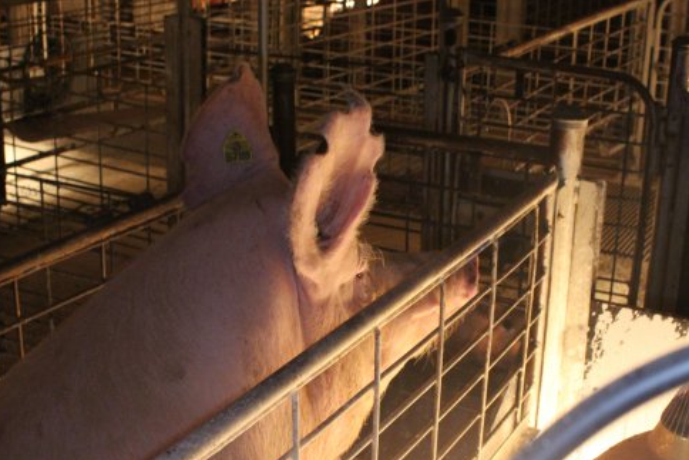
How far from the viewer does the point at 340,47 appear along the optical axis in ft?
24.2

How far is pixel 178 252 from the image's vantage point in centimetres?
170

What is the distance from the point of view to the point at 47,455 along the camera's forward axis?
4.66ft

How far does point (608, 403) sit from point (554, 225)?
1715mm

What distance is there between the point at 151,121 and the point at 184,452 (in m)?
5.90

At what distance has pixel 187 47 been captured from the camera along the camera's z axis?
4.04 metres

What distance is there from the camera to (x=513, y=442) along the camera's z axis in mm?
2460

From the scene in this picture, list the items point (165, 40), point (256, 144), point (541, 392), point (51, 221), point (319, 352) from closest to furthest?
point (319, 352), point (256, 144), point (541, 392), point (165, 40), point (51, 221)

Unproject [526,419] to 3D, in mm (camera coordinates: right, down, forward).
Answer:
(434, 453, 2543)

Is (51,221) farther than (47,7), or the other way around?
(47,7)

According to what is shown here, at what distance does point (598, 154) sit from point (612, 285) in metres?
1.82

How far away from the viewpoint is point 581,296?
2.46 metres

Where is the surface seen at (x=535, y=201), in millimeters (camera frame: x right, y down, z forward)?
(388, -58, 2162)

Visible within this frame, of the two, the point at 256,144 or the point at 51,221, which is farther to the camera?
the point at 51,221

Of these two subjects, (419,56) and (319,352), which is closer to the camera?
(319,352)

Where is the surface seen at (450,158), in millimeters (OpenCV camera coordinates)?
(375, -252, 3788)

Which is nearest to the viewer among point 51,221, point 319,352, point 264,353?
point 319,352

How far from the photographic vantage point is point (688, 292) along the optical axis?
3.36 metres

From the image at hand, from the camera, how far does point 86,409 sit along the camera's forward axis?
4.82 ft

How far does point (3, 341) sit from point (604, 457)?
113 inches

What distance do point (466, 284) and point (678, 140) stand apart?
1.45 meters

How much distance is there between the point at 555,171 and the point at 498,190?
1.83 metres

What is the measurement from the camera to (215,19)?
6.12 m
